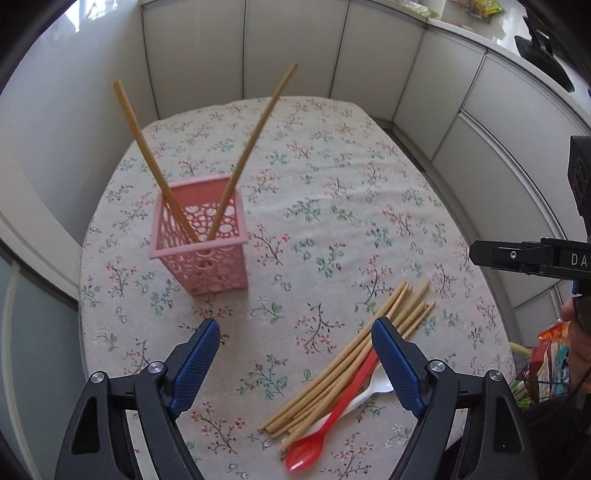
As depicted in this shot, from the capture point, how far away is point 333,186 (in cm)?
35.1

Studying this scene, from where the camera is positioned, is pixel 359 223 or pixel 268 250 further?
pixel 359 223

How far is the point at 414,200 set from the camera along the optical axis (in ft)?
1.158

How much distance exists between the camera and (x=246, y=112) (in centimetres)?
43.6

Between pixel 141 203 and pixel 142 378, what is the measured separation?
0.325 m

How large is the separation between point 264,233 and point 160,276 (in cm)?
14.1

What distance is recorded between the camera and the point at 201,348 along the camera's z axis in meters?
0.089

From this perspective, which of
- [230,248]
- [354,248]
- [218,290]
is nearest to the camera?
[230,248]

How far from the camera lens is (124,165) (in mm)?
314

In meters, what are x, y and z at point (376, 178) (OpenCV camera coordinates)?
(0.143, -0.145, 0.372)

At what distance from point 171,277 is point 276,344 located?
0.477 ft

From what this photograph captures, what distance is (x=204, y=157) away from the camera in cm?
35.6

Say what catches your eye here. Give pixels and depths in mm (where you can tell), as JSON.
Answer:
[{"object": "floral tablecloth", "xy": [332, 207], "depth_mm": 321}, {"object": "red spoon", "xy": [332, 417], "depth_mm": 180}, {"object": "white spoon", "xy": [377, 388], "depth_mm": 203}, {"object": "pink perforated holder", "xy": [201, 236]}]

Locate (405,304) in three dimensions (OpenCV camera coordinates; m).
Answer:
(0.137, 0.057, 0.261)

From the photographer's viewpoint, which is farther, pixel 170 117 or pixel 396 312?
pixel 170 117

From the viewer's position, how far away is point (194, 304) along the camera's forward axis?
23.1 cm

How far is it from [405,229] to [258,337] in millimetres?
259

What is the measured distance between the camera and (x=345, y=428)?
18.5cm
